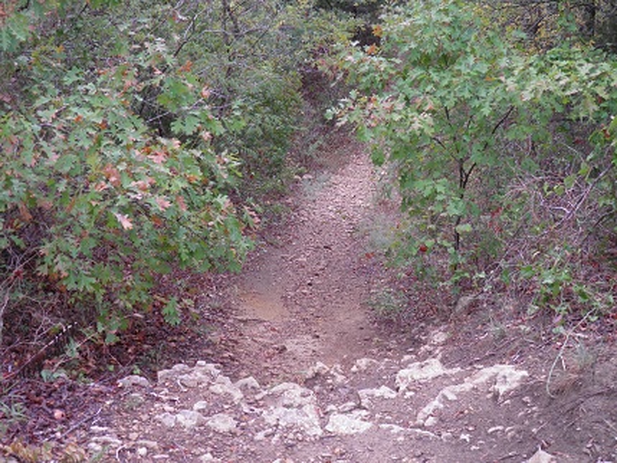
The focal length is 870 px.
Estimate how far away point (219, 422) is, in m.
4.505
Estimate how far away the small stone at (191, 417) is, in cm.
460.0
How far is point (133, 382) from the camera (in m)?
4.186
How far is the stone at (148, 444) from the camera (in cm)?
345.8
